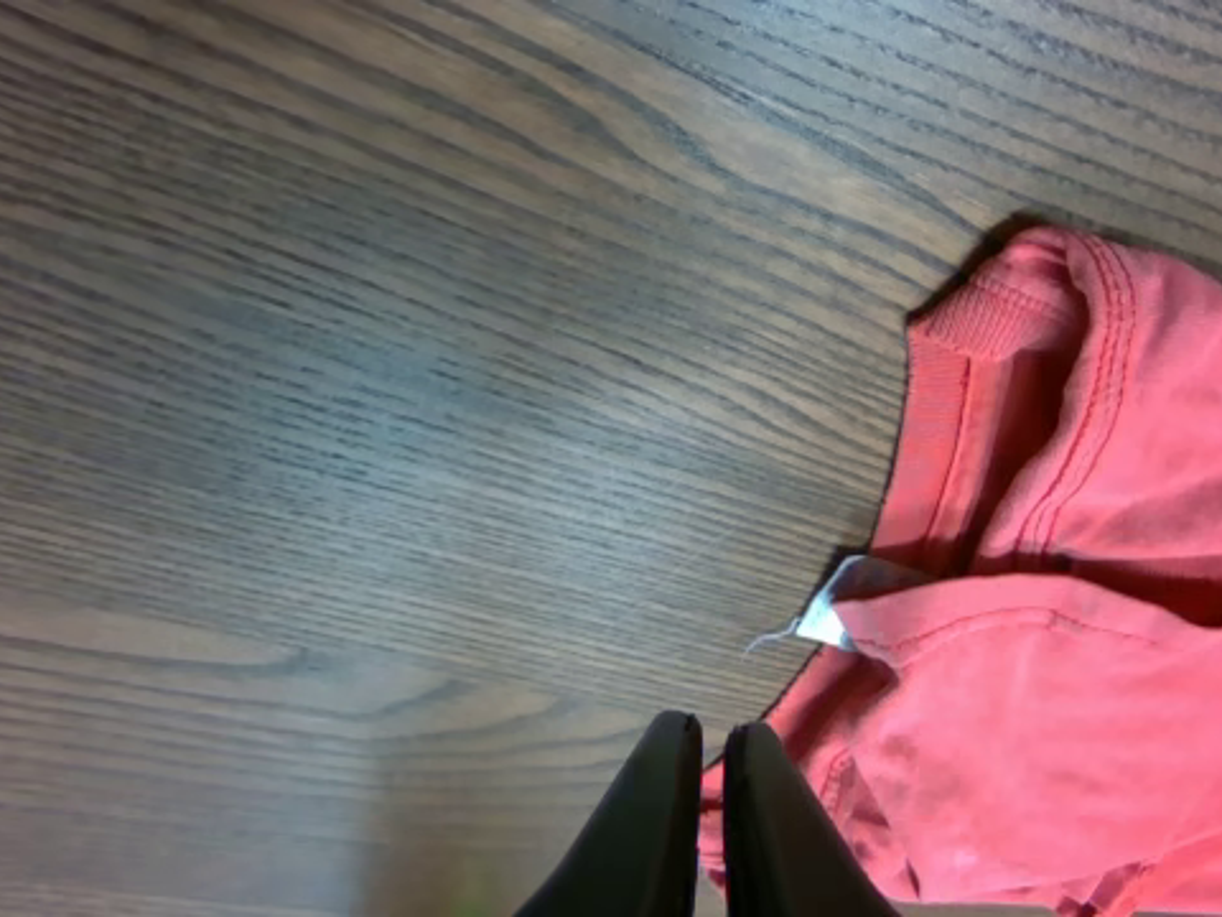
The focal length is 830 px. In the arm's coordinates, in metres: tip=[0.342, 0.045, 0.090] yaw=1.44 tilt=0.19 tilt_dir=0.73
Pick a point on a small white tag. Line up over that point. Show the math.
Small white tag: at (864, 576)
Where the gripper would land: (650, 368)
Gap right in the picture ≈ 0.054 m
Gap up in the picture ≈ -0.064 m
Picture right, in the arm's axes = (cos(yaw), sin(yaw)) = (cos(1.44), sin(1.44)) = (0.130, 0.991)
Picture up, in the arm's axes = (-sin(yaw), cos(yaw)) = (-0.991, 0.130)
Move = gap right * picture right + gap up * picture up = 0.054 * (0.130, 0.991) + (-0.064) * (-0.991, 0.130) = (0.070, 0.045) m
Goal = tip + move = (0.342, 0.045) + (0.070, 0.045) = (0.412, 0.090) m
Distance to move = sqrt(0.070^2 + 0.045^2) = 0.083 m
Lined up before the move (within 0.02 m)? 0.083 >= 0.02, so no
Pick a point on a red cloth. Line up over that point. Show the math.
Red cloth: at (1182, 714)
Where the gripper would land: (650, 368)
Gap right in the picture ≈ 0.170 m
Gap up in the picture ≈ -0.136 m
Picture right, in the arm's axes = (cos(yaw), sin(yaw)) = (cos(1.44), sin(1.44)) = (0.130, 0.991)
Picture up, in the arm's axes = (-sin(yaw), cos(yaw)) = (-0.991, 0.130)
Move = gap right * picture right + gap up * picture up = 0.170 * (0.130, 0.991) + (-0.136) * (-0.991, 0.130) = (0.157, 0.151) m
Goal = tip + move = (0.342, 0.045) + (0.157, 0.151) = (0.499, 0.196) m
Distance to move = sqrt(0.157^2 + 0.151^2) = 0.218 m
Lined up before the move (within 0.02 m)? 0.218 >= 0.02, so no
